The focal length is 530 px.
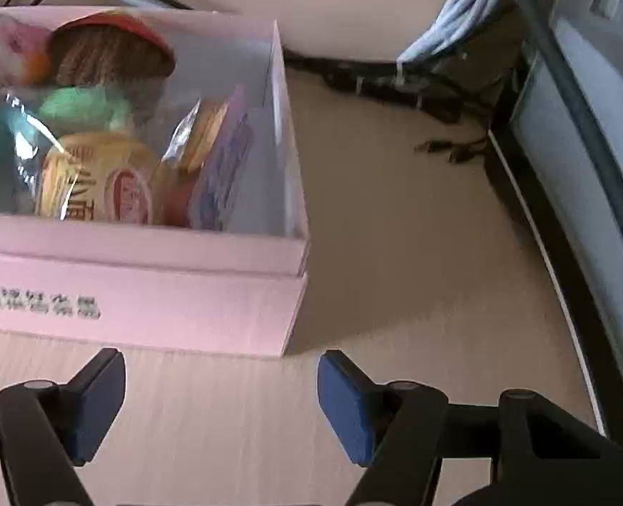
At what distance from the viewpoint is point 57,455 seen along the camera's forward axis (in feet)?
0.217

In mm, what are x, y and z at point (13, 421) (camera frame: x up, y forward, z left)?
(-28, 73, 46)

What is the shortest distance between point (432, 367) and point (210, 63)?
0.221 m

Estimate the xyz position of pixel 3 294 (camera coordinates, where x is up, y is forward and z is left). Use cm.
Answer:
(-1.8, 18.8, 12.1)

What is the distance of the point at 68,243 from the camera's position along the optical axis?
0.565 feet

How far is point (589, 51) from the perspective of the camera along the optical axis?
0.260 metres

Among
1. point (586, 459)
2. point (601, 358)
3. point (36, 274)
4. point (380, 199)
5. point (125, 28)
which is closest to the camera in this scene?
point (586, 459)

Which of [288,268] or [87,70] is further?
[87,70]

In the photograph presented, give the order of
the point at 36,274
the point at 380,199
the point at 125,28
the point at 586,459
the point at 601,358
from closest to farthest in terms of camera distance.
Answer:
the point at 586,459
the point at 36,274
the point at 601,358
the point at 125,28
the point at 380,199

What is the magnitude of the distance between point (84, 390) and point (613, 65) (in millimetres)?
284

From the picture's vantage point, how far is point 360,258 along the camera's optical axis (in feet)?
0.925

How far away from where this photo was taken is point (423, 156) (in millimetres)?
362

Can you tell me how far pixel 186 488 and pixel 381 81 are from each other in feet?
1.038

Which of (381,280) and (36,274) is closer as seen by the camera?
(36,274)

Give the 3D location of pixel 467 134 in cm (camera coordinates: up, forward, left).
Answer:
(8.9, 39.5, -12.2)

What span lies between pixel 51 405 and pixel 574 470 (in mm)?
88

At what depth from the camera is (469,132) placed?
0.398 m

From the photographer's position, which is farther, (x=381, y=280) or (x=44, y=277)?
(x=381, y=280)

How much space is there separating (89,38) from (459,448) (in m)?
0.265

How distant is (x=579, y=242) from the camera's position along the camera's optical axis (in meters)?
0.267

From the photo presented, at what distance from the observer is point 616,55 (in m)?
0.257

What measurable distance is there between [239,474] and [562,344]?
0.614 ft

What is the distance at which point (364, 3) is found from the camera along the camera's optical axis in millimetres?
374
